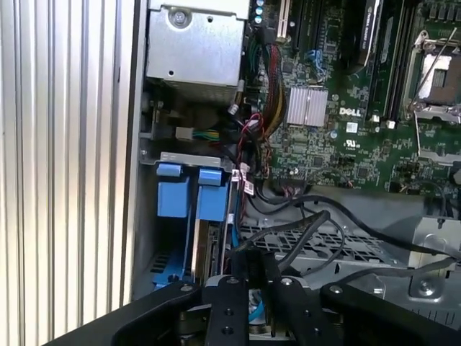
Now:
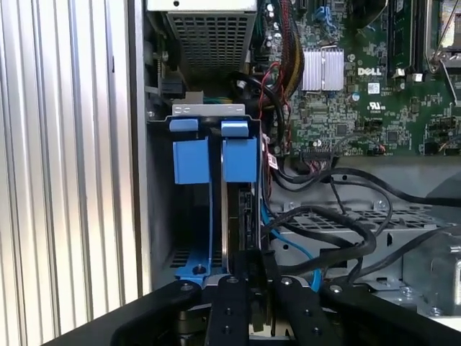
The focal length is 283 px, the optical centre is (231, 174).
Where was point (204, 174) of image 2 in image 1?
[182, 210]
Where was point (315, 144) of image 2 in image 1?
[291, 172]
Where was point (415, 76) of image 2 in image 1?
[389, 123]
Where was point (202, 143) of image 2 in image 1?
[182, 185]
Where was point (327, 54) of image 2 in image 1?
[312, 93]
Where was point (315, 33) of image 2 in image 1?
[306, 71]
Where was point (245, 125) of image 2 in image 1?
[219, 174]
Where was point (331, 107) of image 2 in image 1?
[311, 140]
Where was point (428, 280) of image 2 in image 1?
hidden
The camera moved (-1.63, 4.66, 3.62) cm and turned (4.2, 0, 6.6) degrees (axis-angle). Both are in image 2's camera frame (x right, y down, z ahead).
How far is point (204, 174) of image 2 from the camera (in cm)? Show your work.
Match in image 1: (182, 210)
Lens distortion: small
Without the rotation = (182, 210) rotated by (-4.2, 0, -6.6) degrees = (187, 237)
Shift in y = 237 - 174 = 63 px
Pixels from centre = 237 - 174 = 63 px
Depth = (focal length * move down - pixels from centre * move ahead) / shift = (283 * 4.66 - 63 * 3.62) / 63 = (1318.78 - 228.06) / 63 = 1090.72 / 63 = 17.3 cm
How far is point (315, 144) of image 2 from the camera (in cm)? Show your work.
Match in image 1: (291, 172)
Lens distortion: small
Without the rotation = (291, 172) rotated by (-4.2, 0, -6.6) degrees = (292, 186)
Shift in y = 186 - 144 = 42 px
Pixels from centre = 186 - 174 = 12 px
Depth = (focal length * move down - pixels from centre * move ahead) / shift = (283 * 4.66 - 12 * 3.62) / 42 = (1318.78 - 43.44) / 42 = 1275.34 / 42 = 30.4 cm
